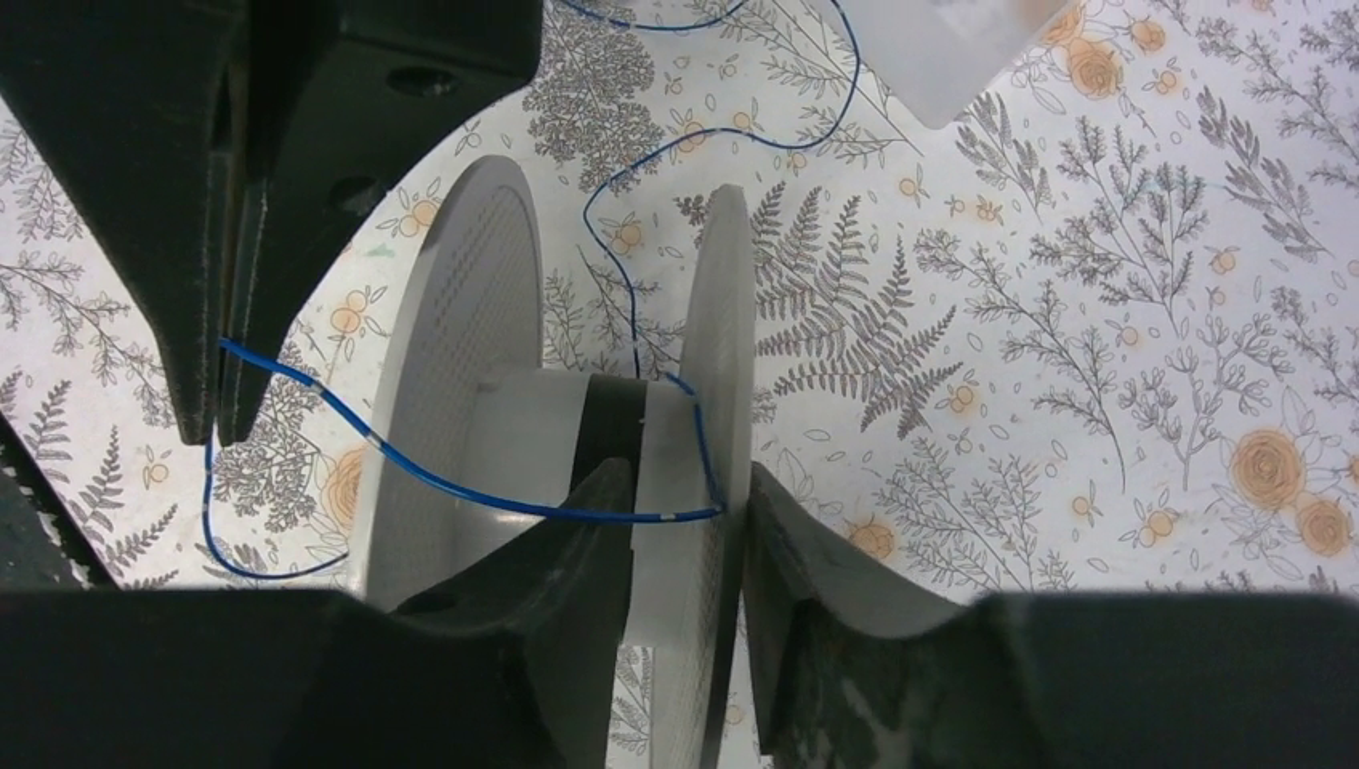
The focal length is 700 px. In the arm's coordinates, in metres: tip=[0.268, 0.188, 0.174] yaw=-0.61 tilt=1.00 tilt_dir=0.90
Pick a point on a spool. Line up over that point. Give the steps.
Spool: pixel (512, 425)
Where the gripper would land: (674, 477)
Error right in the picture ≈ -0.043 m
Error up in the picture ≈ 0.014 m
Picture right, in the arm's axes = (cos(yaw), sin(yaw)) = (cos(-0.61), sin(-0.61)) = (0.820, -0.573)
Picture up, in the arm's axes = (-sin(yaw), cos(yaw)) = (0.573, 0.820)
Move = error right × picture right + error up × picture up = -0.043 × (0.820, -0.573) + 0.014 × (0.573, 0.820) = (-0.027, 0.036) m
Target = tip + move = (0.268, 0.188) + (-0.027, 0.036) = (0.241, 0.224) m
Distance to move = √((-0.027)² + 0.036²) = 0.045 m
Already lined up (within 0.02 m)? 0.045 ≥ 0.02, so no
